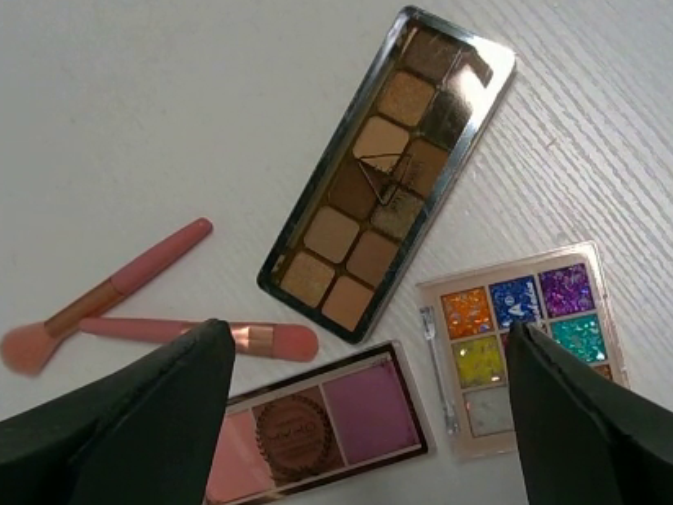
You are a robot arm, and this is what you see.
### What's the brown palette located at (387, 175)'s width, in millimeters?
53

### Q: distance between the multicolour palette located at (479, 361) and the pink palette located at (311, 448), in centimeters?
7.7

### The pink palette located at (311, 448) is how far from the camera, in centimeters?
25.9

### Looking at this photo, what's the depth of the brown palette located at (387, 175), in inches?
10.1

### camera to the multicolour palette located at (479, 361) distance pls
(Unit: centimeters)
24.7

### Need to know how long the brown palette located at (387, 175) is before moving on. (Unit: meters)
0.131

